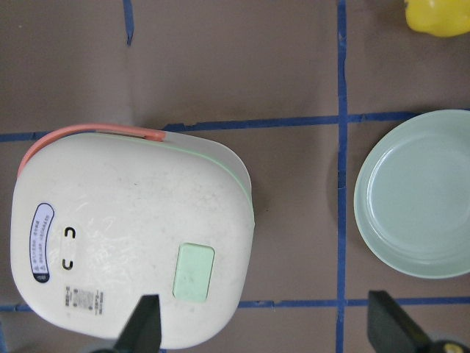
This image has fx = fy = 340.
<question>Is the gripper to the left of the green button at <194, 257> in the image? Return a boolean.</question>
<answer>false</answer>
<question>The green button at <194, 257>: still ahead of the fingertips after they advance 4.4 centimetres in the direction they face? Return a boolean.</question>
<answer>true</answer>
